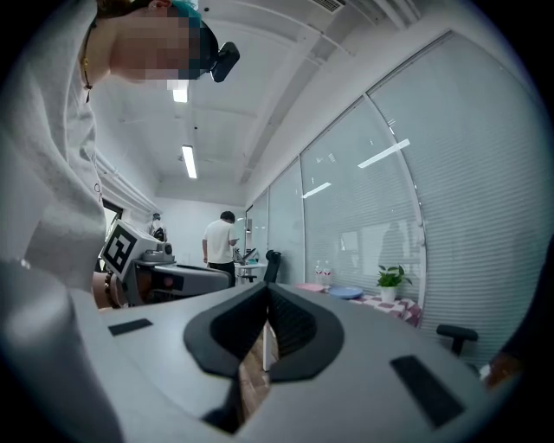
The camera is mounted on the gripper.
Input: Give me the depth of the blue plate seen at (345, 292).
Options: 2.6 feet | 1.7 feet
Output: 2.6 feet
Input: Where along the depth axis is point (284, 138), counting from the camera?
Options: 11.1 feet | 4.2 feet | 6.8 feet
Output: 6.8 feet
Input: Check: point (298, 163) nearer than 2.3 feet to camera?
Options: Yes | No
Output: No
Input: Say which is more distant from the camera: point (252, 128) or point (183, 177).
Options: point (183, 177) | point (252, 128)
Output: point (183, 177)
